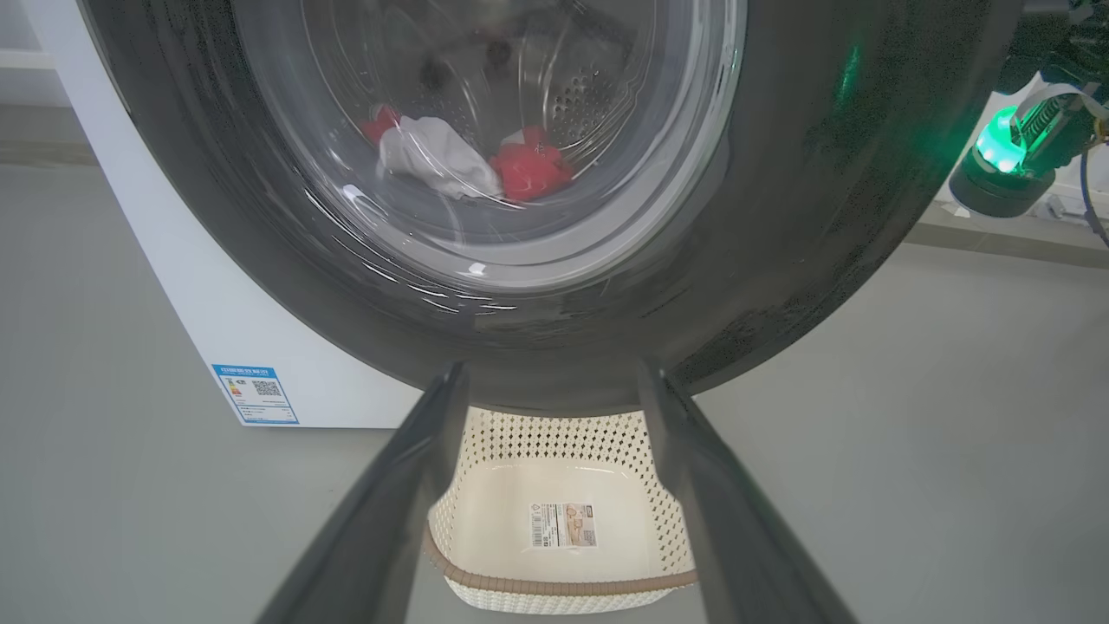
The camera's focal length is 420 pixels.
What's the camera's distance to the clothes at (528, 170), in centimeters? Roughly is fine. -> 43 cm or so.
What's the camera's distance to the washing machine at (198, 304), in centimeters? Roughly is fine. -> 41 cm or so.
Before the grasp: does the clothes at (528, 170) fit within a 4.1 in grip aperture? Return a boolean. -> True
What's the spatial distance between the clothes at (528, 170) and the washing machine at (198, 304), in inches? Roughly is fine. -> I get 14 in.
